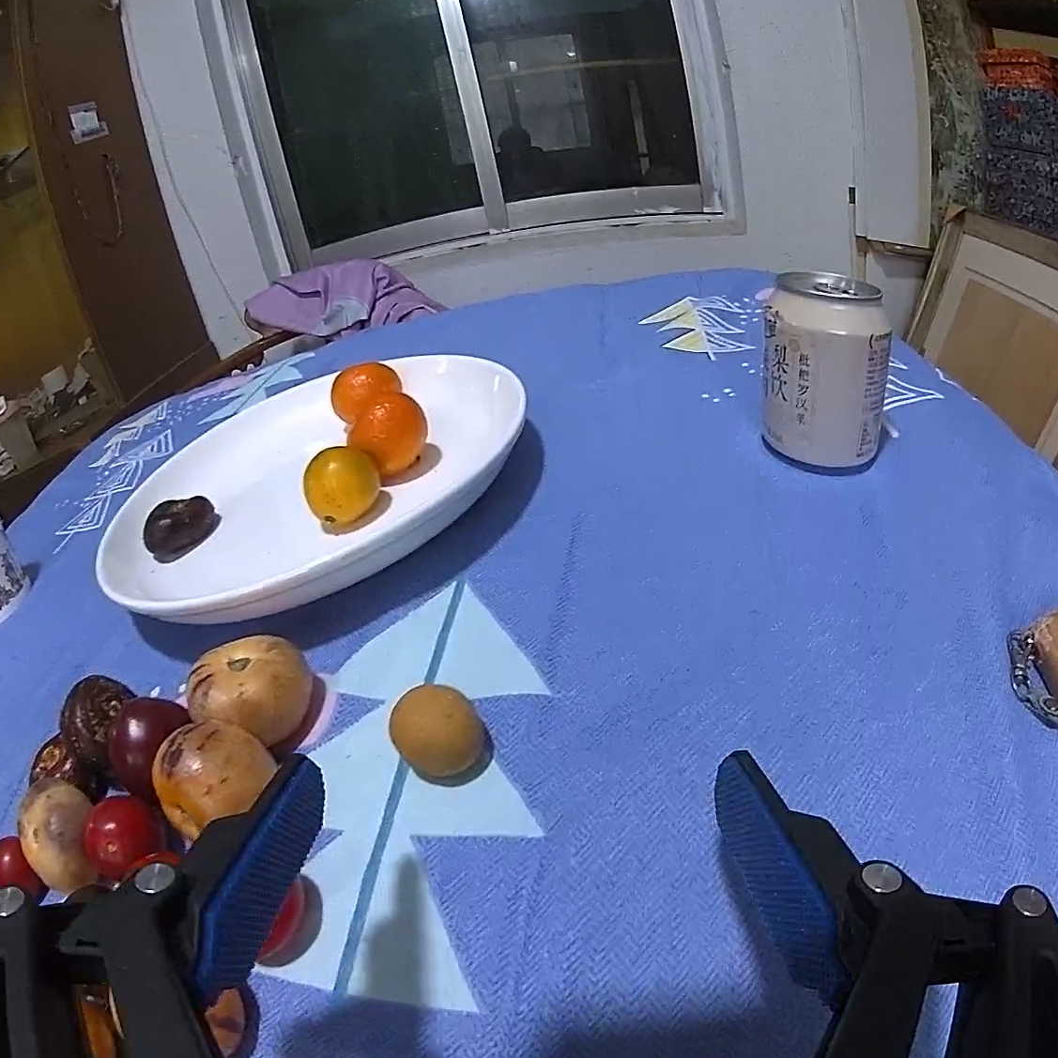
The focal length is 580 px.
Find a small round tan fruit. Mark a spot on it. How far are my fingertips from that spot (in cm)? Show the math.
Where the fingertips would meet: at (527, 765), depth ≈ 12.9 cm
Small round tan fruit: at (437, 729), depth ≈ 16.3 cm
Ahead = object depth - fingertip depth = 16.3 - 12.9 = 3.4 cm
Right of the fingertips ≈ -2.6 cm
Down from the fingertips ≈ -0.1 cm
Total distance = sqrt(ahead^2 + right^2 + down^2) = sqrt(3.4^2 + (-2.6)^2 + (-0.1)^2) = 4.3 cm
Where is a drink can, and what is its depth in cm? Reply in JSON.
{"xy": [828, 331], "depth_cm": 20.7}
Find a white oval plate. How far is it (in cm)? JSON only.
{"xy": [270, 556], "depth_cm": 27.0}
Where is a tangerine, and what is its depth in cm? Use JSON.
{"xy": [390, 429], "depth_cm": 27.6}
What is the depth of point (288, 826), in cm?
9.2
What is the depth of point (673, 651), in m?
0.19
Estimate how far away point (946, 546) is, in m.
0.20
